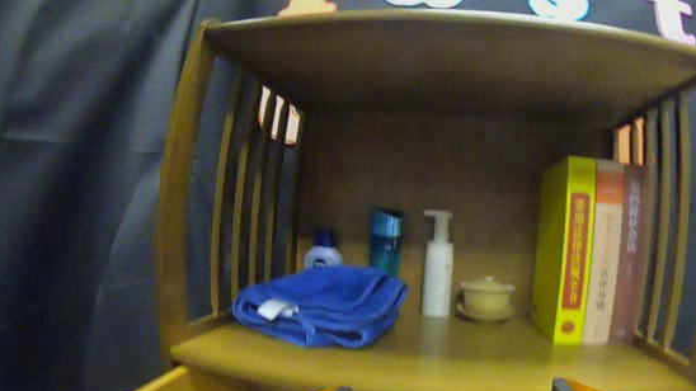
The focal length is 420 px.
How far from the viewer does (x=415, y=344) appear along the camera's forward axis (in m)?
0.483

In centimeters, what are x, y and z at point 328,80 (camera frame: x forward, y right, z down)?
(59.9, -3.6, -19.4)

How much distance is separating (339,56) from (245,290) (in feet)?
1.173

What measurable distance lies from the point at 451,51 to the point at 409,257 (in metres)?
0.418

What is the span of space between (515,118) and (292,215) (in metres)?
0.449

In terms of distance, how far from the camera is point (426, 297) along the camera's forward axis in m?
0.670

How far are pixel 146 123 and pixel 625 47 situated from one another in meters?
1.156

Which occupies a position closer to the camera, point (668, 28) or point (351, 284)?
point (351, 284)

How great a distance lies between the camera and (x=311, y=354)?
0.428m

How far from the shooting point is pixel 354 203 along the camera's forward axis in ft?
2.491

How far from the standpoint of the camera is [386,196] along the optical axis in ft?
2.452

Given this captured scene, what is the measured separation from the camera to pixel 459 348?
46.9 centimetres

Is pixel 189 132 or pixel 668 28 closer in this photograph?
pixel 189 132

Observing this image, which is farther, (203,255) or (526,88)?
(203,255)

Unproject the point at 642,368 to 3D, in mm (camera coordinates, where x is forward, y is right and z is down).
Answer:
(334, 312, 220)

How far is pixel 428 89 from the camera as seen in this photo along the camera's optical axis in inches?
23.81

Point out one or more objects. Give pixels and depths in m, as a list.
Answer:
- countertop (445, 366): 0.404 m
- folded blue towel (323, 304): 0.482 m
- small white-and-blue bottle (323, 250): 0.721 m
- teal cylindrical container (385, 241): 0.681 m
- white pump bottle (438, 264): 0.667 m
- small lidded yellowish pot (487, 298): 0.605 m

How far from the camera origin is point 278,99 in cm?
72.8
